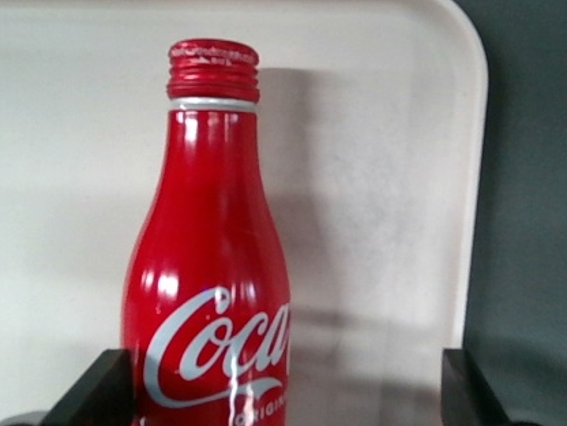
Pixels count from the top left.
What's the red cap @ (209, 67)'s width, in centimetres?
1.6 centimetres.
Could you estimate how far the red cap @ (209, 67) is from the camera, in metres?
0.148 metres.
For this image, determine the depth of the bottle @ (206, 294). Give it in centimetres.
13.8 centimetres.
